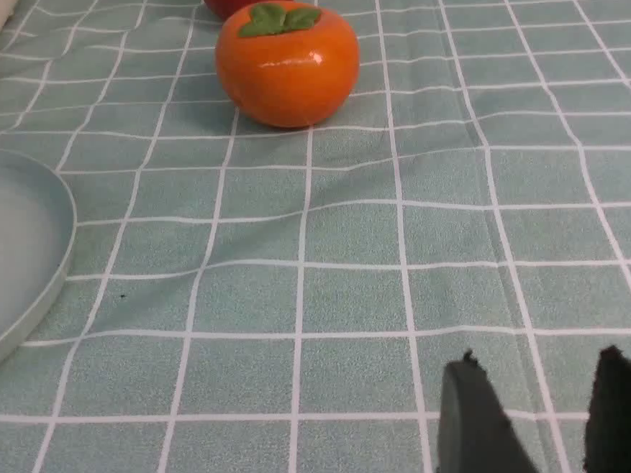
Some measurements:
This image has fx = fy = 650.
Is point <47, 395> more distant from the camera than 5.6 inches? Yes.
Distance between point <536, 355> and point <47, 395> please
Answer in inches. 7.9
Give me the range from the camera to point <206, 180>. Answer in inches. 14.5
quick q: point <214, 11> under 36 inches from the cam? Yes.
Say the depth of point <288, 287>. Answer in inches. 11.9
